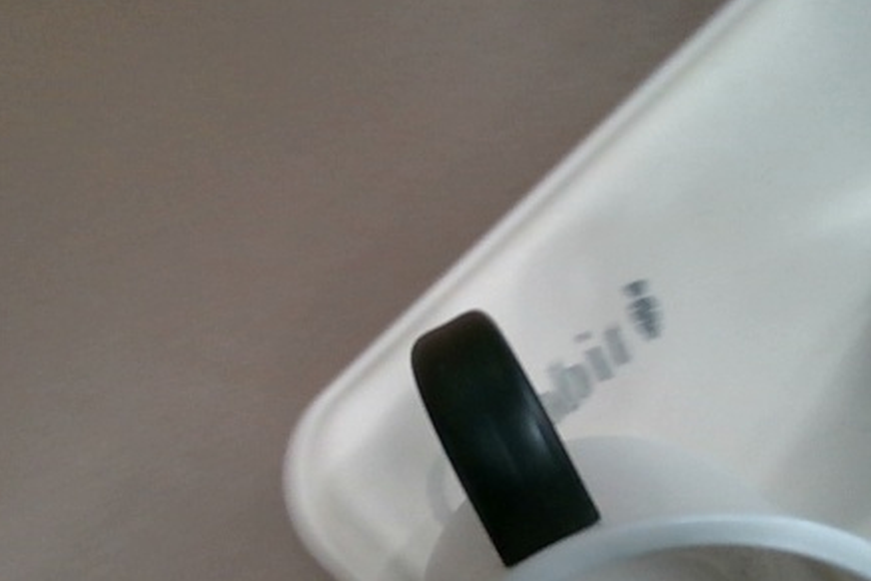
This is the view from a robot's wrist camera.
Q: For my lab report, what is the width of the black loop handle, in cm?
A: Maybe 1.5 cm.
Q: What's the range from the camera to the black loop handle, in cm?
A: Maybe 10.8 cm.
